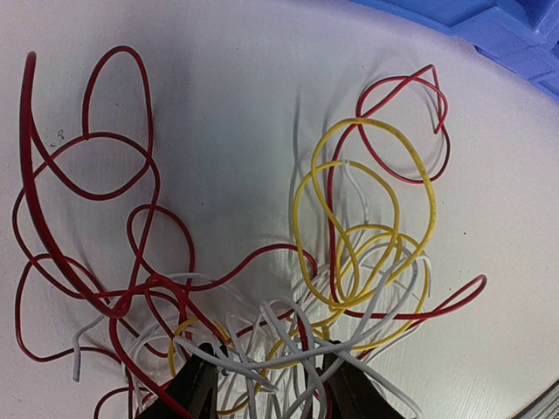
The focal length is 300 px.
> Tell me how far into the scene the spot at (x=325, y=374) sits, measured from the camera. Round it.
~8 centimeters
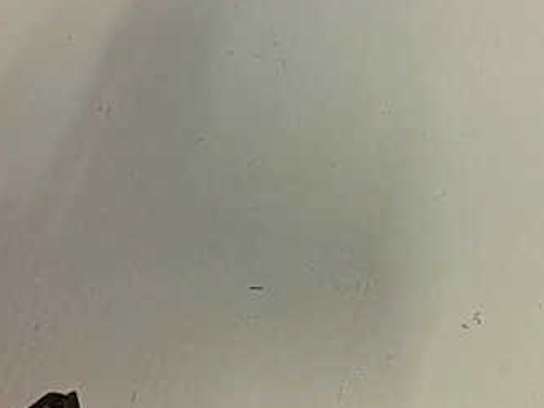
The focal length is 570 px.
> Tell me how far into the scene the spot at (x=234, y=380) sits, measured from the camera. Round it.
~19 centimeters
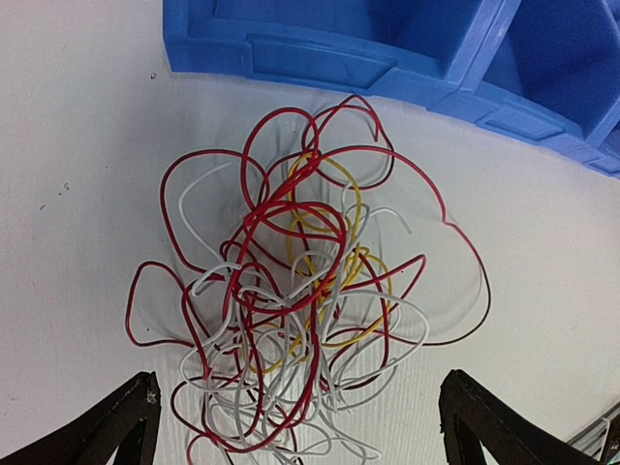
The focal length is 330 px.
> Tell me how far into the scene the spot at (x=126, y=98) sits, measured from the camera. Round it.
~17 centimeters
